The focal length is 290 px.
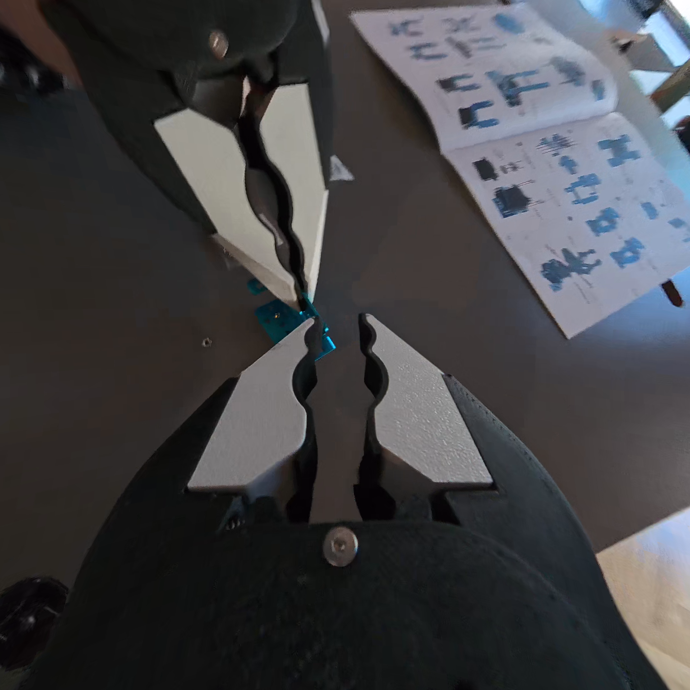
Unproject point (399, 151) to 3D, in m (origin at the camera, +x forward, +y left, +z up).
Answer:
(0.273, -0.051, 0.182)

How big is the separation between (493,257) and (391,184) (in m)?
0.11

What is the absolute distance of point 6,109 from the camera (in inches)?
8.17

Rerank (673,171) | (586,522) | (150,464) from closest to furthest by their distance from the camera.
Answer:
(150,464) < (586,522) < (673,171)

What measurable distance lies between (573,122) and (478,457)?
1.507 ft

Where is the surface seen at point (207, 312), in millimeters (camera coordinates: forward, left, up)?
(194, 92, 22)

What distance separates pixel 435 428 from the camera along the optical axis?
0.08 m

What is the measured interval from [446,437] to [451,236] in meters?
0.23

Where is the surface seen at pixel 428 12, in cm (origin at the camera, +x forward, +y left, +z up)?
(35.1, -10.1, 40.3)

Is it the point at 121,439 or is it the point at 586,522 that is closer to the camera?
the point at 121,439

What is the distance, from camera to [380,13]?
0.33m

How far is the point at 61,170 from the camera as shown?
20.3 cm

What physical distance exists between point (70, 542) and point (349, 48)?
18.16 inches

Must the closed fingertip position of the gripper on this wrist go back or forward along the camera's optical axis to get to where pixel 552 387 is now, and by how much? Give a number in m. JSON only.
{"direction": "forward", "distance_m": 0.077}

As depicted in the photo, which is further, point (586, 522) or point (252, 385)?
point (586, 522)

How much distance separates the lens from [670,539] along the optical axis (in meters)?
1.36

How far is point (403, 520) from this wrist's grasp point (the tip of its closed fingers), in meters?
0.11

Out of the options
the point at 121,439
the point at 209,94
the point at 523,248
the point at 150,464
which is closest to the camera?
the point at 150,464

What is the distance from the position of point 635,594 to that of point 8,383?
82.53 inches

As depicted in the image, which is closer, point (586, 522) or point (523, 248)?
point (586, 522)

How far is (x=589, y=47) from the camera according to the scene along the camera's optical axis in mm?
405

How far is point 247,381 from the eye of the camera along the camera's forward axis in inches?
3.67

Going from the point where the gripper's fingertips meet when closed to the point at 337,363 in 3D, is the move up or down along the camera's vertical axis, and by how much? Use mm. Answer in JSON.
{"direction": "down", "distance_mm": 26}

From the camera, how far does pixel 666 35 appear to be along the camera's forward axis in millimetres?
2291

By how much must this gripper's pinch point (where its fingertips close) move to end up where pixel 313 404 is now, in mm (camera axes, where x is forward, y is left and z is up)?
(37, 19, -52)

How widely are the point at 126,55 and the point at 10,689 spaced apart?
25.8 cm

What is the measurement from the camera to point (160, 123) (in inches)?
4.08
